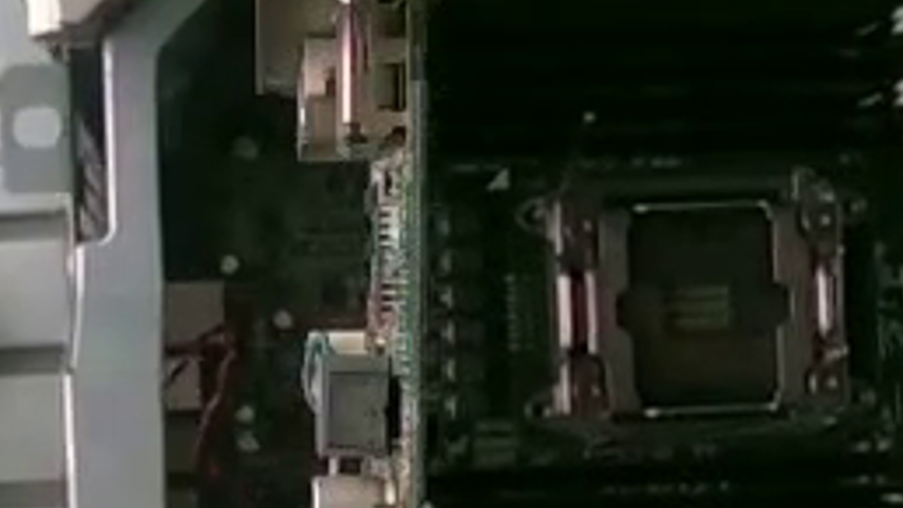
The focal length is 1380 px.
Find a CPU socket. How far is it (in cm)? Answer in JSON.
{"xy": [694, 292], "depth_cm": 39.5}
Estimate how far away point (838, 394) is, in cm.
39.3
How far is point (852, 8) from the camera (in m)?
0.394
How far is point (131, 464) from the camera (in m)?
0.243
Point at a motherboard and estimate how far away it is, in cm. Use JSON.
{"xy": [789, 373], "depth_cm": 39.3}
